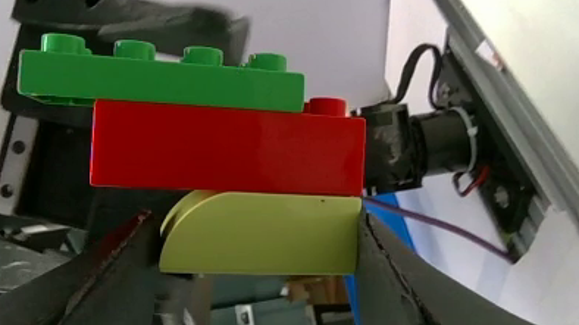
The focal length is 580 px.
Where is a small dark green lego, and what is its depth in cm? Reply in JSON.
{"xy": [59, 74], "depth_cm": 12.6}
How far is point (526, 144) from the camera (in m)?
0.482
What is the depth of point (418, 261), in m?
0.106
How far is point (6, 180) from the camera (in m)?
0.255
